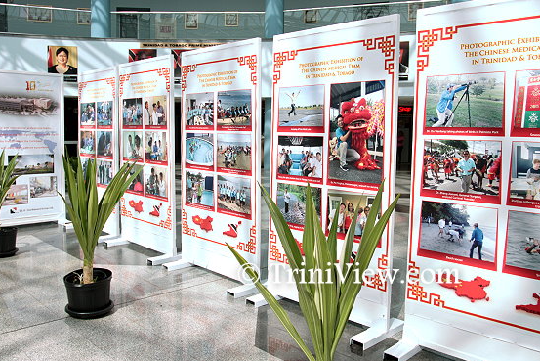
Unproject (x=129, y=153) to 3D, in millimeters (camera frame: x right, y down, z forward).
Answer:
(-1643, -320, 5470)

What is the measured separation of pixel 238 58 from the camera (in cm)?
405

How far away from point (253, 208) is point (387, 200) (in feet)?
4.31

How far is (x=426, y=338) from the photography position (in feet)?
9.63

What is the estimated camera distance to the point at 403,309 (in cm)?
375

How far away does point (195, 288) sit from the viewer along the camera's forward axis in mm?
4148

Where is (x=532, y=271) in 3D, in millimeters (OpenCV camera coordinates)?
(1389, 480, 2501)

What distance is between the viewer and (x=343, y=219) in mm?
3315

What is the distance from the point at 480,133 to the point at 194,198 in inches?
110

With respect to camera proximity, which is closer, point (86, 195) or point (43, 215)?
point (86, 195)

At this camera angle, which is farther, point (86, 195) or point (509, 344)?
point (86, 195)

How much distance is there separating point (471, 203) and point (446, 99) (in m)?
0.62

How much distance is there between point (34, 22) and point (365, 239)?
12503 mm

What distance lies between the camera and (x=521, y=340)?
100 inches

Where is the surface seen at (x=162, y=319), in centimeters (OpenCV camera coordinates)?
(-78, 101, 343)

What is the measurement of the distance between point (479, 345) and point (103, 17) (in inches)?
502

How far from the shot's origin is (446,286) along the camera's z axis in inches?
111

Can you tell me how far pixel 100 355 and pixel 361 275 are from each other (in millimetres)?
1769

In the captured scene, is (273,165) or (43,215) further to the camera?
(43,215)

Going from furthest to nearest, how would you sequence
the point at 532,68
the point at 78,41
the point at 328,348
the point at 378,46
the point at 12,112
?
1. the point at 78,41
2. the point at 12,112
3. the point at 378,46
4. the point at 532,68
5. the point at 328,348

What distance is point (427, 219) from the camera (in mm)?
2875

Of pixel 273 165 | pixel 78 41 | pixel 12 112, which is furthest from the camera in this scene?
pixel 78 41

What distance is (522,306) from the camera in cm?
253
